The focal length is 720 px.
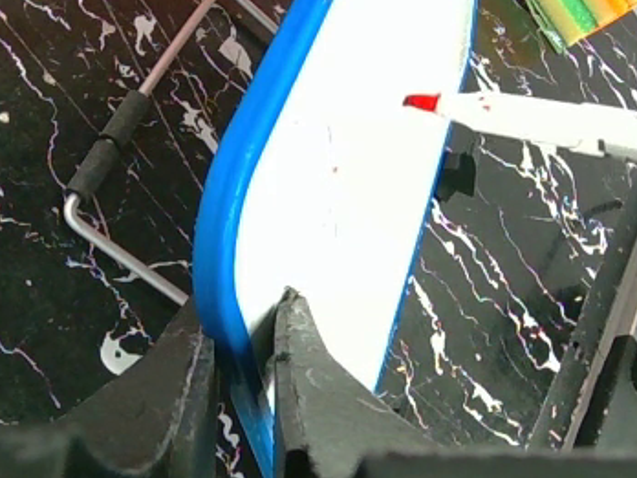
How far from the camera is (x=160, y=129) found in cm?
29.9

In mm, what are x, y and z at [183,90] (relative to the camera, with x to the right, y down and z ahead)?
(-60, -66, 313)

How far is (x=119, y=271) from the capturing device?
26.9 centimetres

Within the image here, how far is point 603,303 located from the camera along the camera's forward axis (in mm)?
487

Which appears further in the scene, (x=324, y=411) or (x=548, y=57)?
(x=548, y=57)

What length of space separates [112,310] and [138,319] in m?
0.011

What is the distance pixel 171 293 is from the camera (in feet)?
0.915

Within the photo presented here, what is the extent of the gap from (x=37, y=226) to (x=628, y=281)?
41.1 cm

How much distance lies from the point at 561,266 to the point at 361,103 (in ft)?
1.049

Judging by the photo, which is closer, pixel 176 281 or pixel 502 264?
pixel 176 281

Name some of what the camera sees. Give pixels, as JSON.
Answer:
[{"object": "wire stand", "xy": [110, 143]}]

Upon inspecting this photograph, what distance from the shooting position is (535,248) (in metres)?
0.450

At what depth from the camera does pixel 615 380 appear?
1.488 ft

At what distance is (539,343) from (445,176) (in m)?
0.112

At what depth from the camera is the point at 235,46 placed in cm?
34.0

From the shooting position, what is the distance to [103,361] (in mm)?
255

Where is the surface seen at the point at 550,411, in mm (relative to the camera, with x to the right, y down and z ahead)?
(129, 96, 416)

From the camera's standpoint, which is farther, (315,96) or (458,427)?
(458,427)
